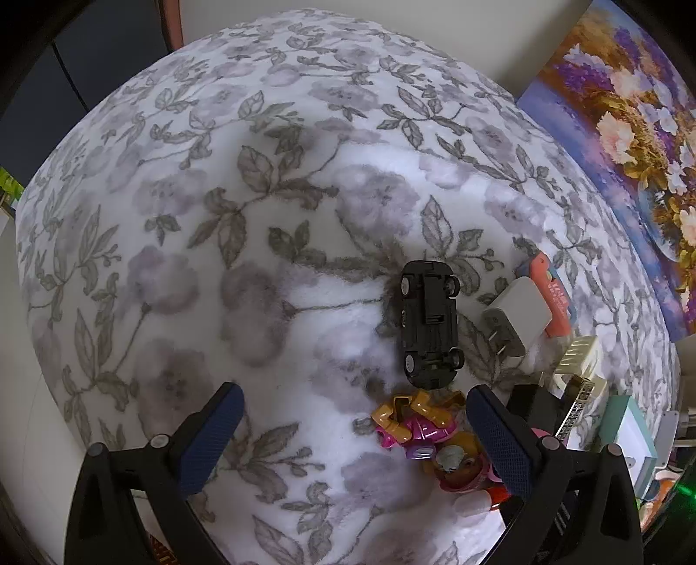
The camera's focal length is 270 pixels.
- Tell me which of pixel (x=449, y=149) and pixel (x=194, y=251) is more distant from the lens.
- Pixel (x=449, y=149) sits farther back.
- need distance pixel (x=306, y=405) to pixel (x=449, y=149)
Answer in cm.
- Estimated: 24.6 cm.
- I want to know how far pixel (x=239, y=120) is from the camera. Answer in cm.
- About 18.4 cm from the camera.
- Is pixel (x=306, y=405) farther from the camera than pixel (x=346, y=139), or is it the other way around?
- I think pixel (x=346, y=139).
- Please report the distance between the lens and pixel (x=353, y=99). Answer in cm.
- It's 20.8 cm away.
- camera to pixel (x=190, y=117) distance pls
Answer in cm.
- Looks like 18.0 cm.
- how far away is pixel (x=353, y=99) from pixel (x=239, y=120)
Answer in cm.
- ~11.2 cm
